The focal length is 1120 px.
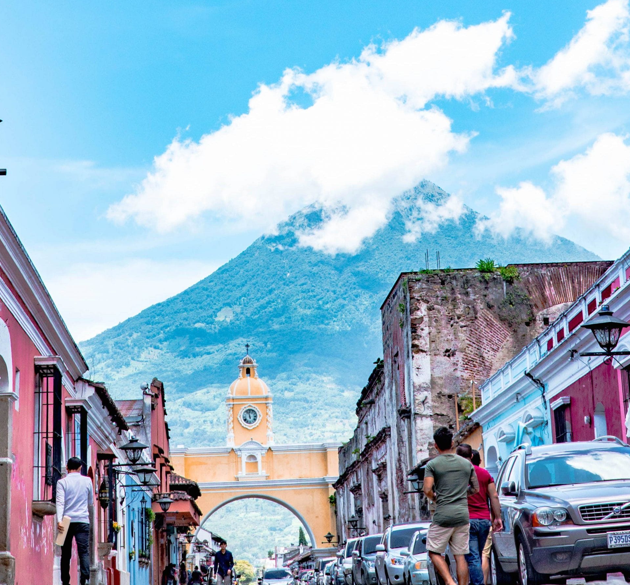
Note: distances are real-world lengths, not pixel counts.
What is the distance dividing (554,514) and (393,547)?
1064cm

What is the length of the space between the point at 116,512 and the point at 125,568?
3023 mm

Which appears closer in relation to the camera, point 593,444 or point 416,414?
point 593,444

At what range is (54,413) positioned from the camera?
17.3 m

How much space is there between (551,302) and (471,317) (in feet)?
7.78

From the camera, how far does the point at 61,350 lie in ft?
66.3

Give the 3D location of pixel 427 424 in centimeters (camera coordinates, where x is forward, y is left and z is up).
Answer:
(3190, -321, -377)

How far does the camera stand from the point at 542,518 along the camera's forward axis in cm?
988

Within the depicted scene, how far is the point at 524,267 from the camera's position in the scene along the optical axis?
3316 cm

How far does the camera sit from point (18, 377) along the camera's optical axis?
15473mm

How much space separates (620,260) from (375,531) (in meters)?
28.6

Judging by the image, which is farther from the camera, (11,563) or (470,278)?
(470,278)

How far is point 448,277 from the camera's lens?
32.7m

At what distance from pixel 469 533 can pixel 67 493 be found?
4.59 m

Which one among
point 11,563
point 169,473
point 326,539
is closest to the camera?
point 11,563

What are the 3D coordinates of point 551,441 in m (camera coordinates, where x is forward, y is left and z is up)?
(22.05, -4.67, -2.95)

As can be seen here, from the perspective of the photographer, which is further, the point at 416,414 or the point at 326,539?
the point at 326,539

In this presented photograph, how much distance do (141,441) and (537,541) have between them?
27.1 metres

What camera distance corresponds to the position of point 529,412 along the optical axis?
23.6 meters

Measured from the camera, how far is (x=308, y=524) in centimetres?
6546

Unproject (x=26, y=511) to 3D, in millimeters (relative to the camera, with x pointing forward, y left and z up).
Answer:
(15513, 4039, -3082)

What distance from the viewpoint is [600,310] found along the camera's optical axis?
50.0ft

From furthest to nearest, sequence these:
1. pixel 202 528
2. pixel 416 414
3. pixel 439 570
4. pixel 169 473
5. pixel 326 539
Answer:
pixel 202 528 > pixel 326 539 > pixel 169 473 > pixel 416 414 > pixel 439 570
